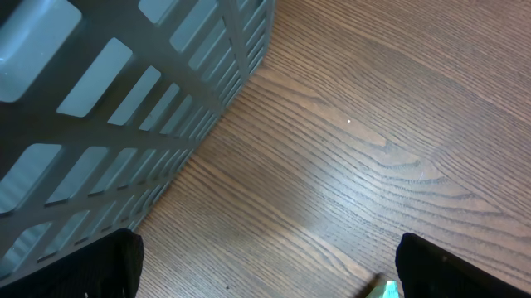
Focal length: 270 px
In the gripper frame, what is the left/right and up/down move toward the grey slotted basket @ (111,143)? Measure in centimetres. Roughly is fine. It's 7 cm to the left and 2 cm up.
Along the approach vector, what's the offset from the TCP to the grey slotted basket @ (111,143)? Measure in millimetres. Still 41 mm.
